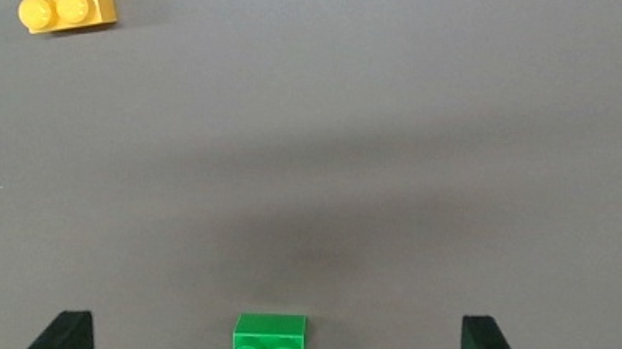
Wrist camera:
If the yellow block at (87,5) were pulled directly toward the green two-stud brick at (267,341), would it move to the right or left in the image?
right

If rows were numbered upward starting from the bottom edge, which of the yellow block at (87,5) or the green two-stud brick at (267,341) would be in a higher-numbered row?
the yellow block

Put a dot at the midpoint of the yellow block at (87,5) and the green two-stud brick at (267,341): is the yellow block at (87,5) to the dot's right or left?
left

